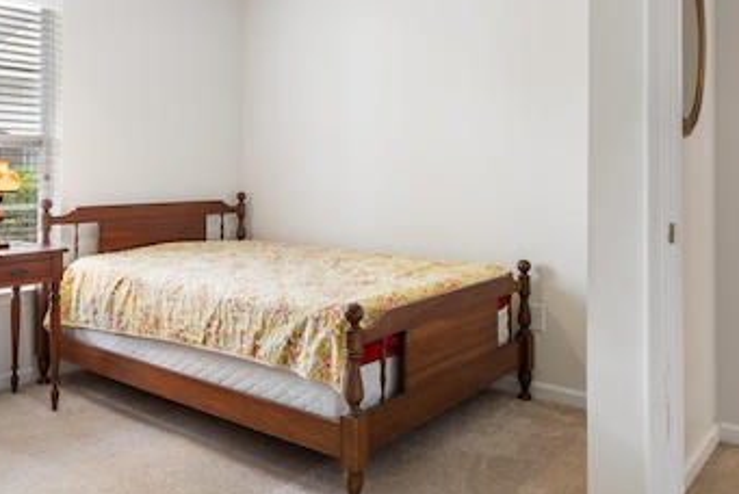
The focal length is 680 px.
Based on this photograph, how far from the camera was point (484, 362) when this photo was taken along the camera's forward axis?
335cm

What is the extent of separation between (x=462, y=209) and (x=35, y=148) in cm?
250

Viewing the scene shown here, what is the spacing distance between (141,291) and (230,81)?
2133 millimetres

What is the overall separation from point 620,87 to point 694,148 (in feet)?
2.54

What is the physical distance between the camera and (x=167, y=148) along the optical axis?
4415 mm

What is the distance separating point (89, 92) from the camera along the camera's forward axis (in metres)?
3.92

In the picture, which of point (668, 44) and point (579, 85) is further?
point (579, 85)

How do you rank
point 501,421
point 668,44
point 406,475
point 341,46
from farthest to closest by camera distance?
point 341,46 > point 501,421 > point 406,475 > point 668,44

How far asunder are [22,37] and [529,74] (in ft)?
9.36

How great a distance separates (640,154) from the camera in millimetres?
2076

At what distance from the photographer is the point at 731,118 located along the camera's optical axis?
3.02 meters

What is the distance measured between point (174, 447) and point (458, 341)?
133 centimetres

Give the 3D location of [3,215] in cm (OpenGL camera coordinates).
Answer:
(-190, 17, -340)

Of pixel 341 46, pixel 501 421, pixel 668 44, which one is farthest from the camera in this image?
pixel 341 46

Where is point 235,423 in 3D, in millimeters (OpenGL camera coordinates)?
(-615, -784, -3143)

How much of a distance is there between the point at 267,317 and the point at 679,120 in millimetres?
1627

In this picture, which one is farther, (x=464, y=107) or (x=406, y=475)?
(x=464, y=107)

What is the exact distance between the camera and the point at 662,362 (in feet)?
6.94

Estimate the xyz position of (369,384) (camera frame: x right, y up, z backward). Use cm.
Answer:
(-1, -51, -265)

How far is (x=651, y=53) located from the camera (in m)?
2.02

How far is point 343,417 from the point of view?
8.35 feet

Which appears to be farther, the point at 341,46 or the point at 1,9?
the point at 341,46

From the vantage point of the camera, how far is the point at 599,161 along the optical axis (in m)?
2.16
